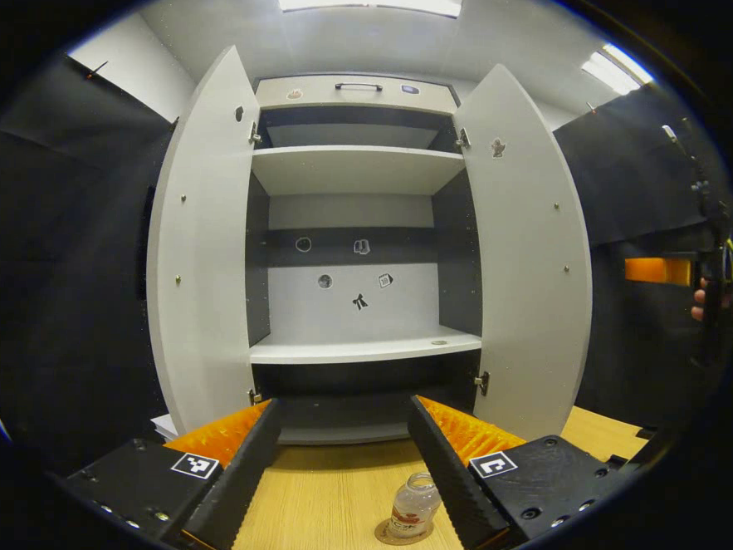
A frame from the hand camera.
the spot at [290, 346]/the spot at [345, 437] closer to camera: the spot at [345, 437]
the spot at [371, 177] distance from the cabinet at pixel [354, 231]: 18.0 centimeters
the cabinet at pixel [354, 231] camera range: 72.7 centimeters
depth diff the spot at [273, 160] - the spot at [202, 102]: 29.2 centimeters
camera-to-spot at [371, 177] distance: 62.3 centimeters
the spot at [290, 346] to the spot at [202, 102] dist: 51.3 centimeters
est. distance the spot at [447, 272] to the spot at [273, 160]: 53.0 centimeters
